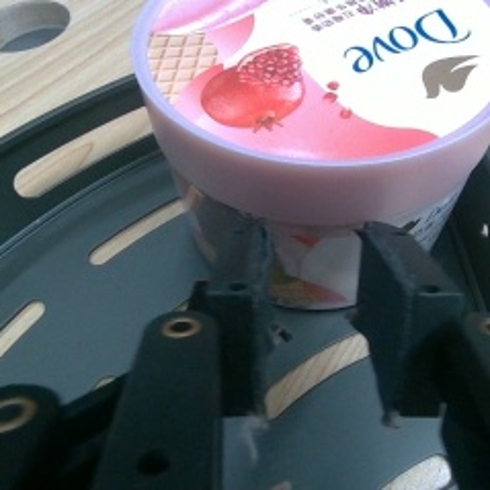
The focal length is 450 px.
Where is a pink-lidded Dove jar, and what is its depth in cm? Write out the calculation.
Location: (329, 101)
Edges: (165, 153), (482, 153)
Size in the image = 482 - 165 = 317 px
Actual size ≈ 7.5 cm
Distance from the camera = focal length * actual size / size in the image = 450 * 7.5 / 317 = 10.6 cm
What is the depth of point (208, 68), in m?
0.10
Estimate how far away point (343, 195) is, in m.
0.09
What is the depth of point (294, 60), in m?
0.10
